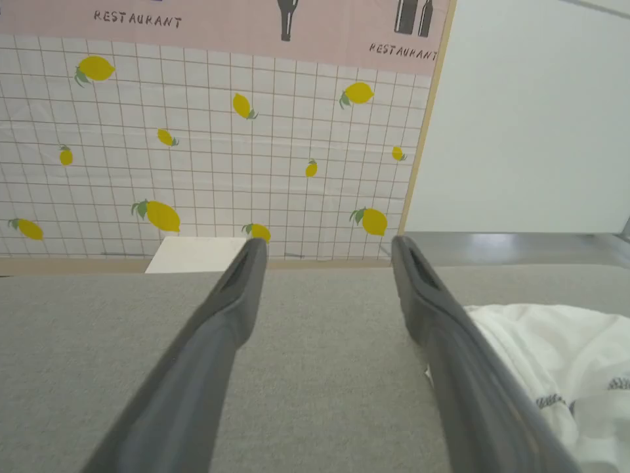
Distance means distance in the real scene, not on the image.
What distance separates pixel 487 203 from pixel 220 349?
1.328 metres

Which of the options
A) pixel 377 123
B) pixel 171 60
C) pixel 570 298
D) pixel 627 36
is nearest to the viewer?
pixel 570 298

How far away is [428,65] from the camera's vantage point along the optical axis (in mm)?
781

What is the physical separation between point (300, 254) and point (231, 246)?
215 mm

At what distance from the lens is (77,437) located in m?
0.218

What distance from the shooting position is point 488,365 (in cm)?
6.4

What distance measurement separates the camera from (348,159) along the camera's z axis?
865mm

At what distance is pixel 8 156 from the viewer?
733mm

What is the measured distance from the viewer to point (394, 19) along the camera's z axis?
0.720 meters

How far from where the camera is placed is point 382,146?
33.87 inches

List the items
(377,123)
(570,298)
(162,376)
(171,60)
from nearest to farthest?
(162,376)
(570,298)
(171,60)
(377,123)

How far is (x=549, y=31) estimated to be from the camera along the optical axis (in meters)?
0.940

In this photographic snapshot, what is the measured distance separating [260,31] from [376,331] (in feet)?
2.242

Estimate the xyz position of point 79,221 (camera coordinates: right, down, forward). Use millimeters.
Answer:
(-627, -40, 842)

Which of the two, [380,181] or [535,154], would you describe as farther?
[535,154]

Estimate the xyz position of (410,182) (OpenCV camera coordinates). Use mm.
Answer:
(276, -158, 923)

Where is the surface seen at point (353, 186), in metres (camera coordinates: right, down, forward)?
(0.108, -0.144, 0.904)

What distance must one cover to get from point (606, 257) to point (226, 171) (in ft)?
5.209

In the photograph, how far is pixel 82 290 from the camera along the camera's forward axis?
14.28 inches

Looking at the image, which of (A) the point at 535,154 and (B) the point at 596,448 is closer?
(B) the point at 596,448

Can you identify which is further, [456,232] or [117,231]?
[456,232]

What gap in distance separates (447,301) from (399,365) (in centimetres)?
24.2

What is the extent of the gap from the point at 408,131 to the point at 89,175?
0.826m
